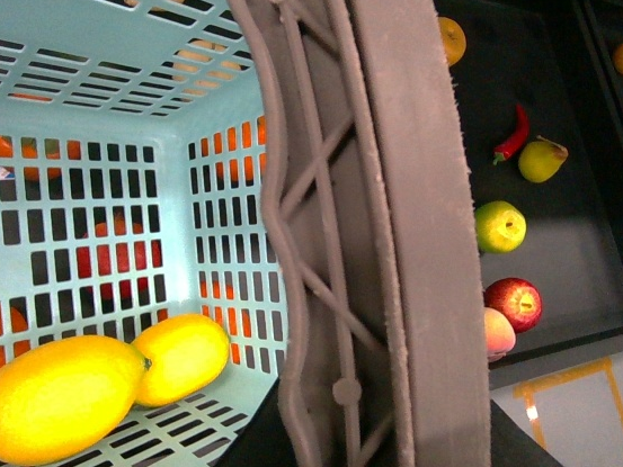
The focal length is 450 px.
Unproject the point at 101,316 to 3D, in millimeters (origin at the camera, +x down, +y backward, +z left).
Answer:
(55, -297, 137)

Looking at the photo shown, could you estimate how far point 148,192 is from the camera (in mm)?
328

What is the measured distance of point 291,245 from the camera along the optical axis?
7.1cm

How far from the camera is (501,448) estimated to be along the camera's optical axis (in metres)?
0.07

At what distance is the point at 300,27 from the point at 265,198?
0.03 meters

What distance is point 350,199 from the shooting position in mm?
70

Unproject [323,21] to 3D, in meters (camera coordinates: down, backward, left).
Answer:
(-0.033, -0.069, -0.002)

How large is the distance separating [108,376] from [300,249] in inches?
8.35

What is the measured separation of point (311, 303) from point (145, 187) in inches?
11.23

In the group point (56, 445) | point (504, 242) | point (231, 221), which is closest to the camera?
point (56, 445)

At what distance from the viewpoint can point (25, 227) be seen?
0.909ft

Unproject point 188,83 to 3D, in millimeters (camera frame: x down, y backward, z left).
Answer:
(-91, -273, 74)

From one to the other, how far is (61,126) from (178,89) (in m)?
0.08

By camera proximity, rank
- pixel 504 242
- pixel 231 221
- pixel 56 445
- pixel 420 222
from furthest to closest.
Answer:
pixel 504 242 > pixel 231 221 > pixel 56 445 > pixel 420 222

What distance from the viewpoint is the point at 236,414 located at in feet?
0.90

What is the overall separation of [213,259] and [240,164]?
2.98 inches

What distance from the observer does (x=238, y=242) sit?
12.14 inches

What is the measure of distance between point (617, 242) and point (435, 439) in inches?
36.52

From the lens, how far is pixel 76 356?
24.2cm

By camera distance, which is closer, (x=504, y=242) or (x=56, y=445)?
(x=56, y=445)

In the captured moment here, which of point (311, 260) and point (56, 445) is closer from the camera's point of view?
point (311, 260)

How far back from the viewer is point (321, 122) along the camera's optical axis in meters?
0.07

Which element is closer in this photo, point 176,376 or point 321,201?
point 321,201
